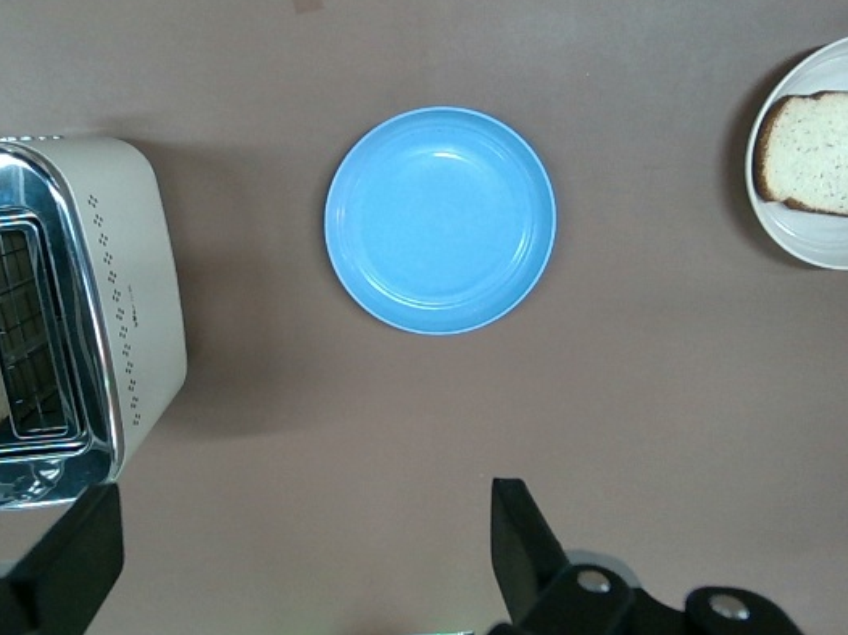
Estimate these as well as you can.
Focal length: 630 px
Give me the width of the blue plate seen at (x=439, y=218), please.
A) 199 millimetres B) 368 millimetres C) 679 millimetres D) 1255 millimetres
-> A
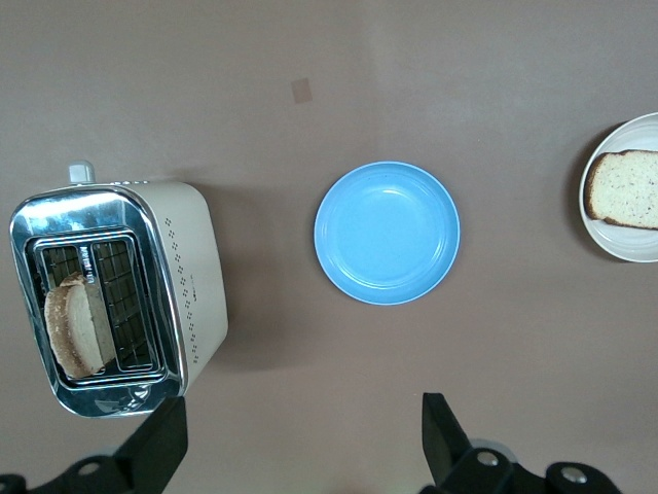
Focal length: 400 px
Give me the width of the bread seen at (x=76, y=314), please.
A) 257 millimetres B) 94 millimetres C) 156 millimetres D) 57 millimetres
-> D
